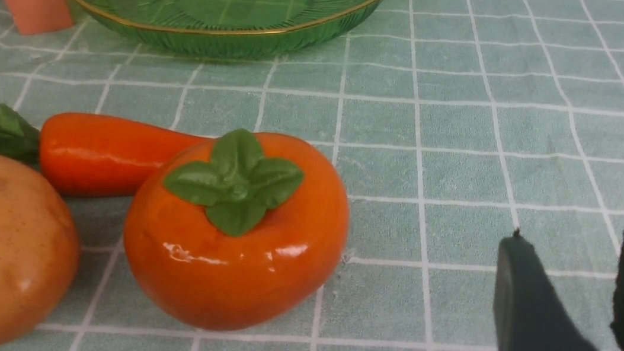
1. Measured side to side, is the persimmon seen at column 235, row 224 larger than 7 in?
1. Yes
2. No
2.
2. How far from the camera would you say the persimmon seen at column 235, row 224 is?
1. 7.7 in
2. 15.4 in
3. 3.8 in
1.
